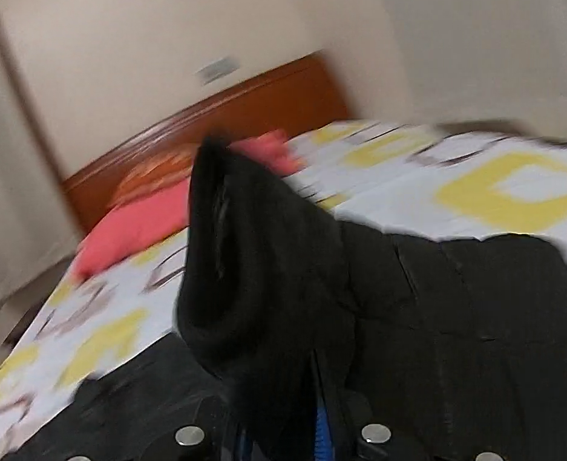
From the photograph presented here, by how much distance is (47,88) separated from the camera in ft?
4.824

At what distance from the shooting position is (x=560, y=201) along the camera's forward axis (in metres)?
0.405

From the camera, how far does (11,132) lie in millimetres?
1378

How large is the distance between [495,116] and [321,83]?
109.2cm

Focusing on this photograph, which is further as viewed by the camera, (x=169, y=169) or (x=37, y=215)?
(x=37, y=215)

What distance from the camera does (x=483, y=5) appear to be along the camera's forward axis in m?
0.506

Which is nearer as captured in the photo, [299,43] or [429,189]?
[429,189]

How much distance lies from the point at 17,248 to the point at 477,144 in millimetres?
1948

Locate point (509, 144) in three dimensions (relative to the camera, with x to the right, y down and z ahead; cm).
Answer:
(44.0, -18.2, 62.5)

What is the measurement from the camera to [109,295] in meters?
0.903

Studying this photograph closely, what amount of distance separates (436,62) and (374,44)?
15.21 inches

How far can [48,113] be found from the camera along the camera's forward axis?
1.505m

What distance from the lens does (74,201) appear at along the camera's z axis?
1593 mm

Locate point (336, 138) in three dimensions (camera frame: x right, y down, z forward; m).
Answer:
(0.204, -0.356, 1.404)

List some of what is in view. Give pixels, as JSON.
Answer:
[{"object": "wooden headboard", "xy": [221, 126]}, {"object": "black coat", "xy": [255, 283]}]

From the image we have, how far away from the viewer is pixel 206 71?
5.243ft

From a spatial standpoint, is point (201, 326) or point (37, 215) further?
point (37, 215)

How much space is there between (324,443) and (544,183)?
1.822ft
